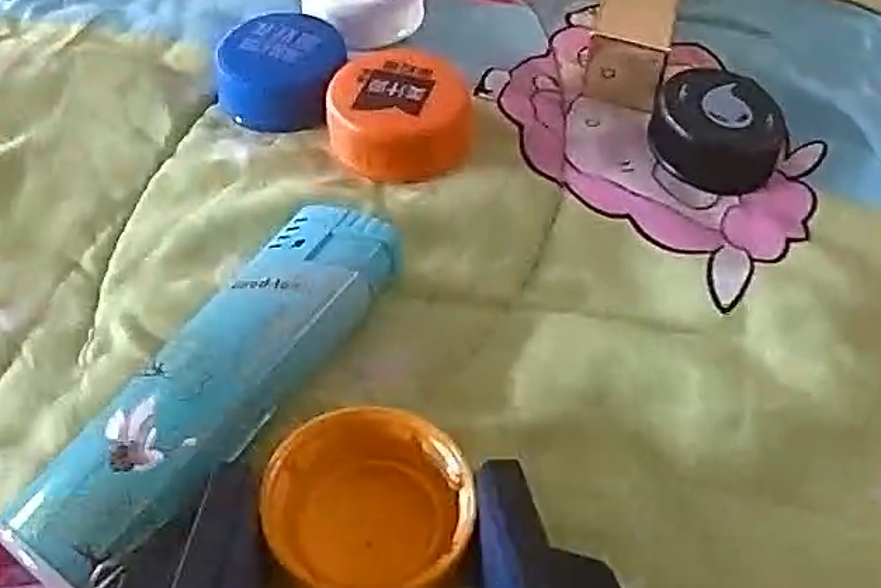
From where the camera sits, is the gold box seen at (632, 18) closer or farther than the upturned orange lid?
Farther
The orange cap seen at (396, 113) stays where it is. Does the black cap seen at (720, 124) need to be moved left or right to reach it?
Left
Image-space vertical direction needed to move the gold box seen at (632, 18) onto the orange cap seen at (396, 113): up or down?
Down
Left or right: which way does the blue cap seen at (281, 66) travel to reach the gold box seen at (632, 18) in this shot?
Right
